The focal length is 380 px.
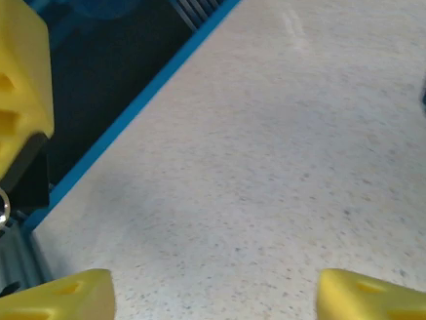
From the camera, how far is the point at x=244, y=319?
34.4 cm or so.

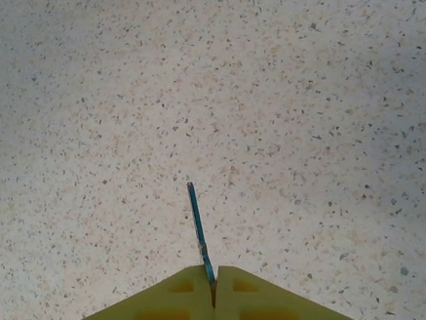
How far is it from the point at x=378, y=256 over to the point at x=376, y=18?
~12.9 cm

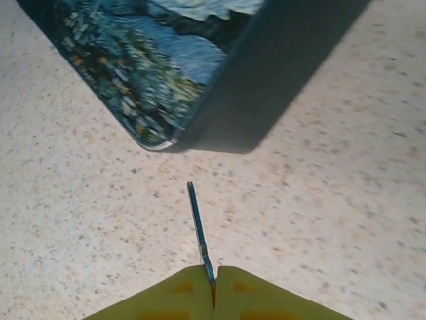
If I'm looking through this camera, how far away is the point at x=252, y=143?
That's 19.3 cm.

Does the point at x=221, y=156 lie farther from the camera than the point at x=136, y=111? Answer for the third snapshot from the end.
no

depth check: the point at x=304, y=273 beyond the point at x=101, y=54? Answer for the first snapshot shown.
no

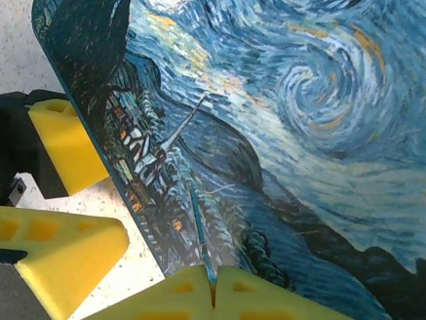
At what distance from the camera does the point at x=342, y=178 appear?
Roughly 8.4 cm.

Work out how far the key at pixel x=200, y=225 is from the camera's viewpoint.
Roughly 10.7 cm.

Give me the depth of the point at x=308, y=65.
That's 8.9 cm.

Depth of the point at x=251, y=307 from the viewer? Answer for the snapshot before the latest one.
The depth is 7.3 cm.

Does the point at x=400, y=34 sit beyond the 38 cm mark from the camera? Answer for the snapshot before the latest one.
no

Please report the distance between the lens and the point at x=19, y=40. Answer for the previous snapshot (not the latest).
33.0 cm from the camera.

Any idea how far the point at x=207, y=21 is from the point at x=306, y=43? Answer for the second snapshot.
Estimated: 7.5 cm.

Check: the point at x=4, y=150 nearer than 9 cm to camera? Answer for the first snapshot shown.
no

